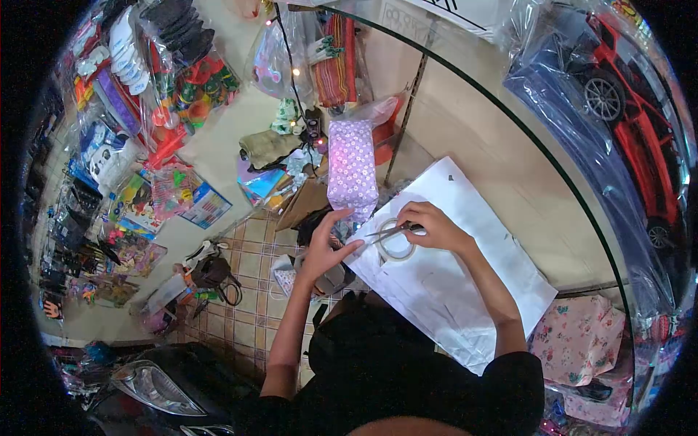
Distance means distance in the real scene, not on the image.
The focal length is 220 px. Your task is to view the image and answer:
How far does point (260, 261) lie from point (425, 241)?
1.31 metres

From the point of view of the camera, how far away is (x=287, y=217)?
1061mm

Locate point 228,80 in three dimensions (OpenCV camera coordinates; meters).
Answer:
(-0.456, -0.456, 0.547)

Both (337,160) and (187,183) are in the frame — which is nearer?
(337,160)

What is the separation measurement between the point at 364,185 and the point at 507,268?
417 millimetres

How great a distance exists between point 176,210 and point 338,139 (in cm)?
92.0

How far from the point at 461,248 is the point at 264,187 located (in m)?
0.84

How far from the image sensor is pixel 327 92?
1.632ft

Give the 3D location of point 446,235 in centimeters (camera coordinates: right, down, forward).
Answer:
(14.9, 3.4, 38.4)

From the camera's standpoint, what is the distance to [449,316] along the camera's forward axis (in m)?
0.42

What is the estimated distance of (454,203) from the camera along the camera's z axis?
0.50m

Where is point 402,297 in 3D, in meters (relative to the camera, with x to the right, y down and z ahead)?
(0.078, 0.167, 0.434)

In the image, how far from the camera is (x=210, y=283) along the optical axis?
1263 mm

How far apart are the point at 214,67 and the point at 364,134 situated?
52.8 centimetres

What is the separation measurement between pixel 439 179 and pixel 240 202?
56.11 inches

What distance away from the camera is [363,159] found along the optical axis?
0.47m

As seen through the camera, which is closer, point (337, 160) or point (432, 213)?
point (432, 213)

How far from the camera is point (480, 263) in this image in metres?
0.38

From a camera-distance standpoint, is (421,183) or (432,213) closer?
(432,213)

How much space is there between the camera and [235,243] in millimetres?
1396

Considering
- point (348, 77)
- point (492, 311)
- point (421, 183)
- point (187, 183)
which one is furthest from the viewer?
point (187, 183)

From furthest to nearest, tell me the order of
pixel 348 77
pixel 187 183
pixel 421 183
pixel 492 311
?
pixel 187 183, pixel 421 183, pixel 348 77, pixel 492 311

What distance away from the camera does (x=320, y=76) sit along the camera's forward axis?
48.7cm
